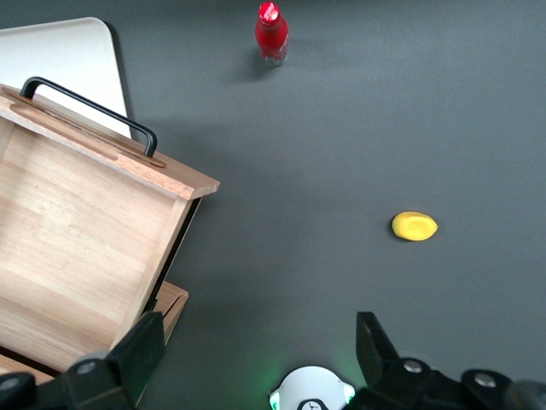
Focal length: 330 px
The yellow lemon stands 0.06 meters high.
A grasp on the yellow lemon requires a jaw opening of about 0.05 meters.
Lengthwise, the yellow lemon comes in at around 0.08 meters.
